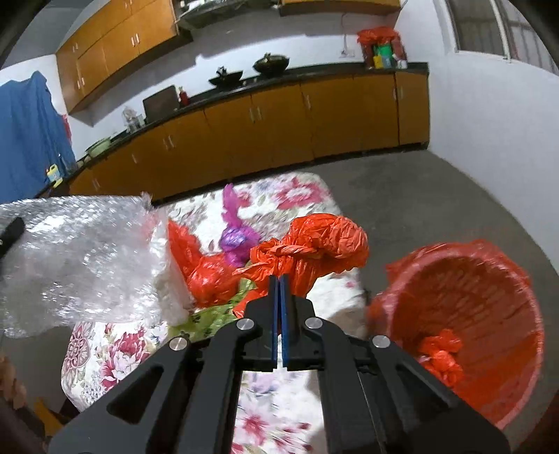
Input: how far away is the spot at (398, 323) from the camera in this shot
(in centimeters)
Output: 21.3 centimeters
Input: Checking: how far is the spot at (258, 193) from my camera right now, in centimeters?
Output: 49.6 centimeters
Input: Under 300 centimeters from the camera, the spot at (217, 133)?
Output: yes
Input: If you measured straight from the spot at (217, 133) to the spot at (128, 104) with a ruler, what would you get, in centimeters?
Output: 140.0 centimeters
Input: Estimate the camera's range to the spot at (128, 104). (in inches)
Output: 66.9 inches
